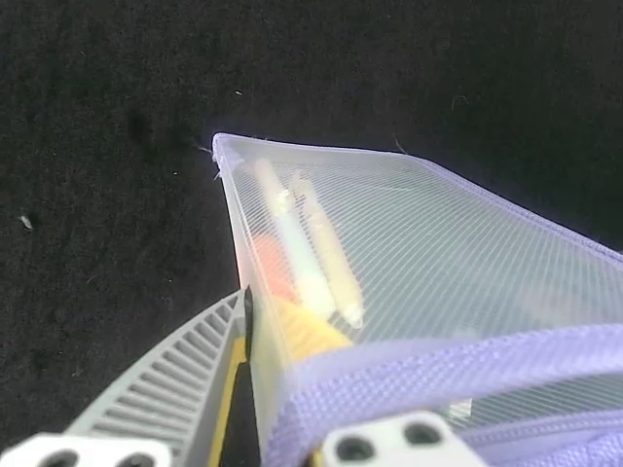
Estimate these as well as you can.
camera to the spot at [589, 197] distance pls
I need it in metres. 0.297 metres.
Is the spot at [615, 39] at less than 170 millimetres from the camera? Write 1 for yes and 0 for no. 0
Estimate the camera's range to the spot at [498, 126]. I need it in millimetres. 281 millimetres.
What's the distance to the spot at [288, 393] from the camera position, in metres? 0.088 metres.
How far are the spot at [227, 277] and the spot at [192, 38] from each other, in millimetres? 140 millimetres.
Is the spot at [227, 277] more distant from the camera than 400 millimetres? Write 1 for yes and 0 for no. 0
